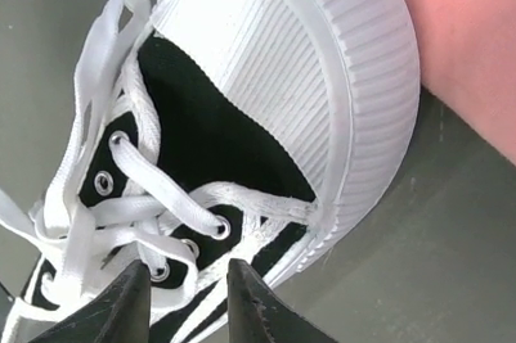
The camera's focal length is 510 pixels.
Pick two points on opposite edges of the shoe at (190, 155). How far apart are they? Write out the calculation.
Real span ≈ 10.6 cm
Edge pixels: (96, 21), (280, 283)
Apparent span = √((280 − 96)² + (283 − 21)²) = 320 px
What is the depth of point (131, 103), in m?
0.164
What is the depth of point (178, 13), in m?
0.147
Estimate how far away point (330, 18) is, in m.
0.123
